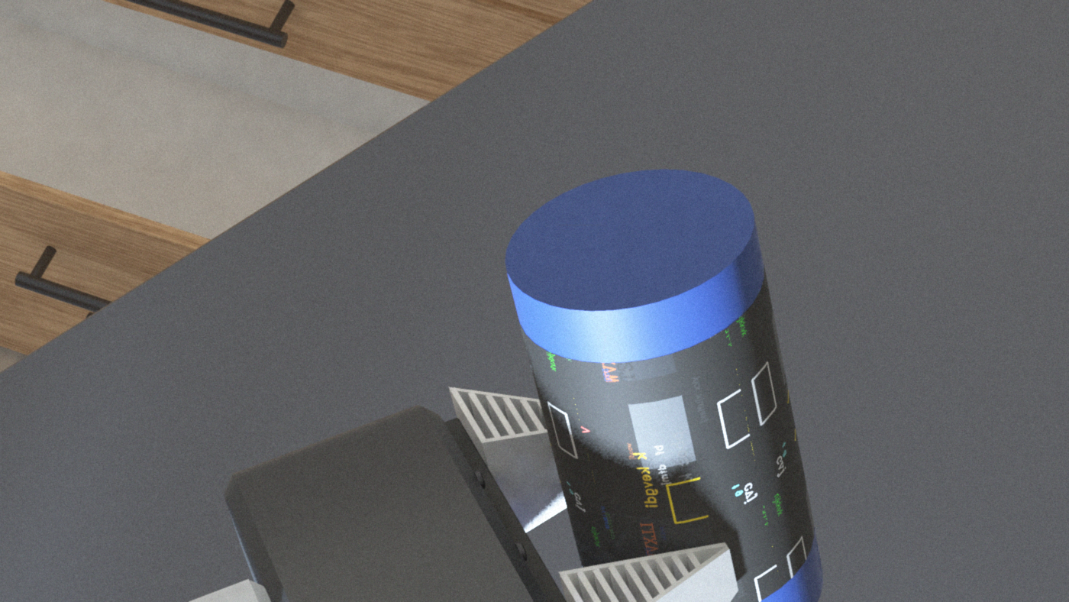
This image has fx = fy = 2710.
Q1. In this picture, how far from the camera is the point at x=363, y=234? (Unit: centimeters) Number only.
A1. 117.2

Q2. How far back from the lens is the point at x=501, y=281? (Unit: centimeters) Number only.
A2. 115.7

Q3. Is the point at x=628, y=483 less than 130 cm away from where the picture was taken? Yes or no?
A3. yes

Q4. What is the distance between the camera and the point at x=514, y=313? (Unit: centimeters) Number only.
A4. 114.7

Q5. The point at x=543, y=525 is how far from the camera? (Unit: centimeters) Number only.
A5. 109.2

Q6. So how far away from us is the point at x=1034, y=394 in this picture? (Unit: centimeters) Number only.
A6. 111.8

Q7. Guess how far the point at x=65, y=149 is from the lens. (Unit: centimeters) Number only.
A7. 201.1

